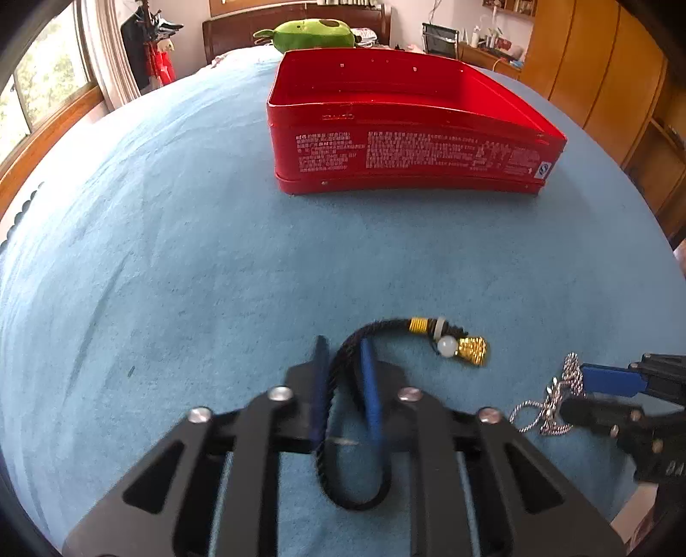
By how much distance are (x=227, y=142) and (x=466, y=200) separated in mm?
229

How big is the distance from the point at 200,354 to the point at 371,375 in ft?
0.30

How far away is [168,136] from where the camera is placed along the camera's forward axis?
24.4 cm

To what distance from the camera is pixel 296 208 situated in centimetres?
17.2

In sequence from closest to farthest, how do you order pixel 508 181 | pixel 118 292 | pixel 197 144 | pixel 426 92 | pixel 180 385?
pixel 180 385 → pixel 118 292 → pixel 508 181 → pixel 197 144 → pixel 426 92

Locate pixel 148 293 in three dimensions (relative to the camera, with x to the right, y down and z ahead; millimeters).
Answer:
(-127, 7, 136)

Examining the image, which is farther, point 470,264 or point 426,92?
point 426,92

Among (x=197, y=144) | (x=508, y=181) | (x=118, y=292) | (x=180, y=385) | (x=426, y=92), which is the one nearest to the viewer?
(x=180, y=385)

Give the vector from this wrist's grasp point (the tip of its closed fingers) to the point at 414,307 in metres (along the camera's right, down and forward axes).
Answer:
(0.038, -0.021, 0.008)

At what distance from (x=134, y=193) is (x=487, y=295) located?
12.21 inches

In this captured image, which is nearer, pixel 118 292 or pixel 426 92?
pixel 118 292

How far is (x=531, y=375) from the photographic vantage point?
0.12 metres

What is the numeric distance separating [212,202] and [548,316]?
9.99 inches

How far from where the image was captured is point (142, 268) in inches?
5.69

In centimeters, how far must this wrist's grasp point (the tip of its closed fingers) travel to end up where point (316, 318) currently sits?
2.2

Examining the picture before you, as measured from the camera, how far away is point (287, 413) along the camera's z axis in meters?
0.07

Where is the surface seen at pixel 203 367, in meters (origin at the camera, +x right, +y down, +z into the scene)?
(-0.073, 0.044, 0.118)

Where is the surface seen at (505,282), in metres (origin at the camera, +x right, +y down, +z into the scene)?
(0.104, 0.001, 0.148)

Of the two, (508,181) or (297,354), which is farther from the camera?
(508,181)

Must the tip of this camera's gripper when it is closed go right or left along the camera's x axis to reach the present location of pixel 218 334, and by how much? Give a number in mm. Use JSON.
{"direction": "left", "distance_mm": 67}

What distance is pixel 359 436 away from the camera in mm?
105

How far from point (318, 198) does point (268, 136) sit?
111mm

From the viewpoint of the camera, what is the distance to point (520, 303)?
0.464ft

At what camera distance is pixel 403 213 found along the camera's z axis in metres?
0.17

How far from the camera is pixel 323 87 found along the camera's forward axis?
28.2 cm

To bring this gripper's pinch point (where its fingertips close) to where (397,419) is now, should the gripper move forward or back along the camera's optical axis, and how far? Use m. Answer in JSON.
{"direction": "back", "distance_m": 0.057}

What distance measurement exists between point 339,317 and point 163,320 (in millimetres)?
104
